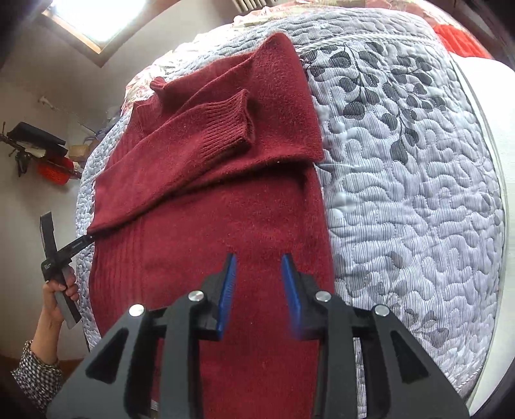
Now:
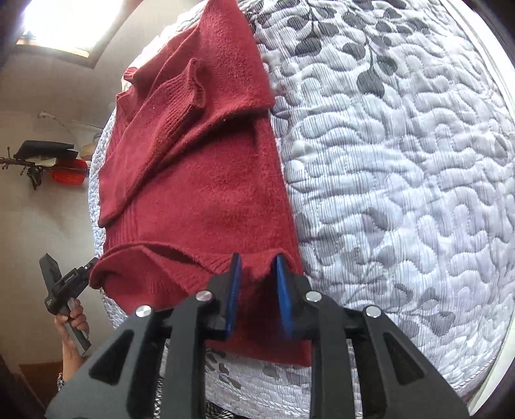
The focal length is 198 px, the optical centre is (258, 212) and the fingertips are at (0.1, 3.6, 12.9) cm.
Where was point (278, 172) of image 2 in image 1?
[324, 218]
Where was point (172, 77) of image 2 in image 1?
[211, 100]
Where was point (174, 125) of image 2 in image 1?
[214, 152]
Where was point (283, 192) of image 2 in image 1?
[328, 236]
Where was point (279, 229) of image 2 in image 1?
[322, 268]
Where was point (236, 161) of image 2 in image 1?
[281, 202]
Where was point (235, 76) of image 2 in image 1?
[291, 123]
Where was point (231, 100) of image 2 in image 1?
[283, 144]
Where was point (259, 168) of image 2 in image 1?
[307, 213]
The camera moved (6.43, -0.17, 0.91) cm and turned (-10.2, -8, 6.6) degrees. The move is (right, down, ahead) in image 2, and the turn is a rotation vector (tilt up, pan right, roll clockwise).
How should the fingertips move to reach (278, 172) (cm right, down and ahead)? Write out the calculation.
Same point in image 1: (324, 218)
Lens distortion: small
Corrected for the turn = (324, 218) rotated by (10.2, 8, -6.6) degrees = (356, 172)
Disparity in x = 356 - 278 = 78 px
Pixels from centre = 356 - 258 = 98 px
Depth = (focal length * move right - pixels from centre * move ahead) / disparity = (198 * 6.43 - 98 * 0.91) / 78 = (1273.14 - 89.18) / 78 = 1183.96 / 78 = 15.2 cm
Right of the camera = (x - centre x) * depth / focal length = (278 - 258) * 15.2 / 198 = 1.5 cm
Down from the camera = (y - centre y) * depth / focal length = (172 - 212) * 15.2 / 198 = -3.1 cm
From the fingertips = (right, down, depth) - fingertips = (1.5, -3.1, 15.2) - (0.1, 3.6, 12.9) = (1.4, -6.7, 2.3) cm
If I closed now, would that point be between the fingertips? no
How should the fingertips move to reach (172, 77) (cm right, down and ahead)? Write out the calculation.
Same point in image 1: (211, 100)
Lens distortion: too large to triangulate
Depth by eye: about 20.1 cm
Right of the camera: about -11.6 cm
Down from the camera: about -18.1 cm
From the fingertips = (right, down, depth) - fingertips = (-11.6, -18.1, 20.1) - (0.1, 3.6, 12.9) = (-11.7, -21.7, 7.2) cm
If I closed now, would that point be between the fingertips? no
